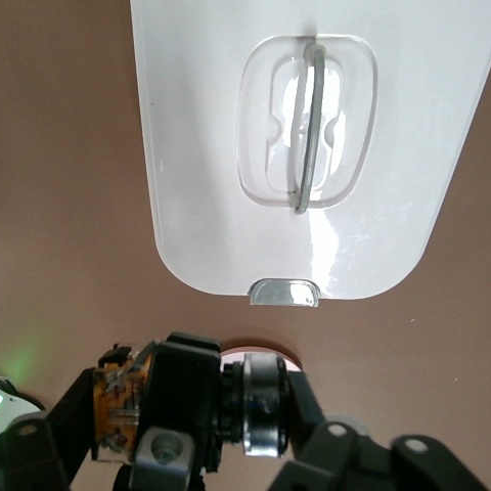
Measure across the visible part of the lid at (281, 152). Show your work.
Real size: about 23.5 cm
Edge pixels: (145, 152), (459, 152)
Size in the image = 459 - 145 = 314 px
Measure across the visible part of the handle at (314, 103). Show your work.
Real size: about 11.6 cm
Edge pixels: (303, 211), (321, 46)
Size in the image = sqrt((321 - 303)^2 + (211 - 46)^2) = 166 px
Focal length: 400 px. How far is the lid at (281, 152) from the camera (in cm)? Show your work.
Distance = focal length * real size / size in the image = 400 * 23.5 / 314 = 29.9 cm
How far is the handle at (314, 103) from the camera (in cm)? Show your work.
Distance = focal length * real size / size in the image = 400 * 11.6 / 166 = 28.0 cm
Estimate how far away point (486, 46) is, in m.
0.252
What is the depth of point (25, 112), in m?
0.447
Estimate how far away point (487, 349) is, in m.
0.612
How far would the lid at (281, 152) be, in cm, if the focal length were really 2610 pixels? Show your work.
Distance = focal length * real size / size in the image = 2610 * 23.5 / 314 = 195.3 cm
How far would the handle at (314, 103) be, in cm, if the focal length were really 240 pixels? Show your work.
Distance = focal length * real size / size in the image = 240 * 11.6 / 166 = 16.8 cm
